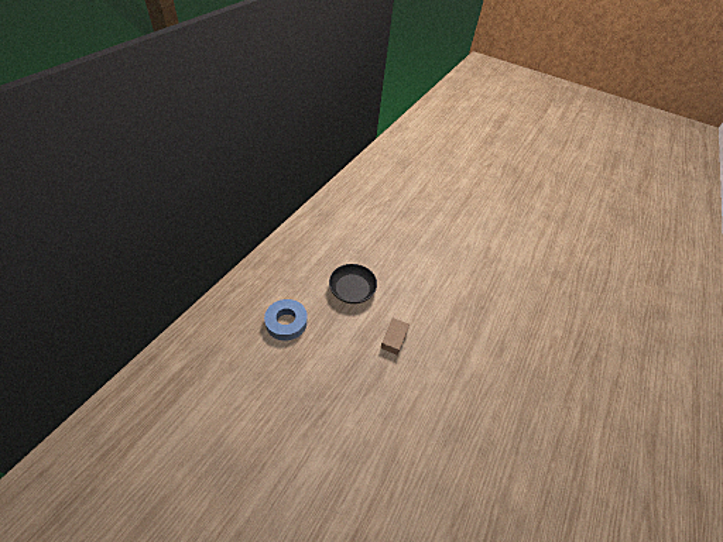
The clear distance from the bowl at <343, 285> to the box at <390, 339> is 53 millimetres.
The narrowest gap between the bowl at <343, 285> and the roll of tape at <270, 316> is 56 millimetres.
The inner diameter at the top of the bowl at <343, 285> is 83 millimetres.
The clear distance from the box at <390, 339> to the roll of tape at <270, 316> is 128 millimetres.
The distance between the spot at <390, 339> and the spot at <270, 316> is 199 millimetres.
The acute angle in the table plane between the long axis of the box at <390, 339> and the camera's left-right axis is 68°.
